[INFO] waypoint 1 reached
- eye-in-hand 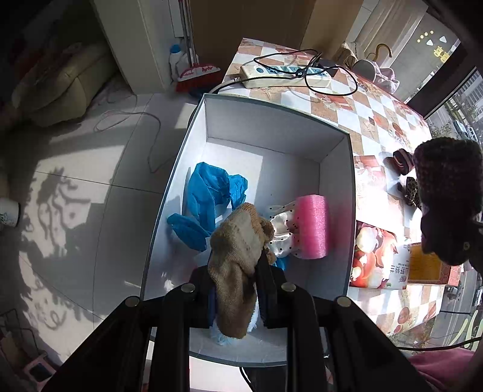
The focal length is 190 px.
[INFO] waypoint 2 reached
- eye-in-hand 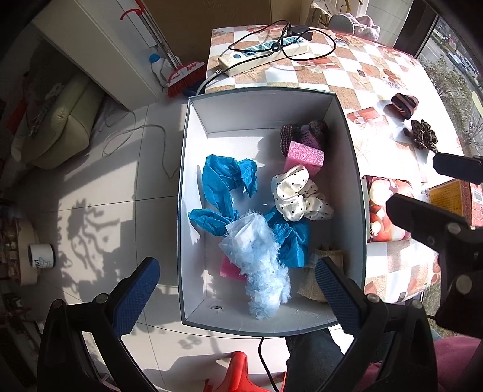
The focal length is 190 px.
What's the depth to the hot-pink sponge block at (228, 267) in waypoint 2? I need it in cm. 24.2 centimetres
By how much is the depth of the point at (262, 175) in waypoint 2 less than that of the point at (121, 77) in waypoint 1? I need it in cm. 74.0 centimetres
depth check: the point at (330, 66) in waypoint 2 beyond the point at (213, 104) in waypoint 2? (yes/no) yes
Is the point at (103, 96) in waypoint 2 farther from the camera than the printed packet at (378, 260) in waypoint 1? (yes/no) yes
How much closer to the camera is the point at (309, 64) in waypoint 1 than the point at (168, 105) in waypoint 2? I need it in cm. 71.3 centimetres
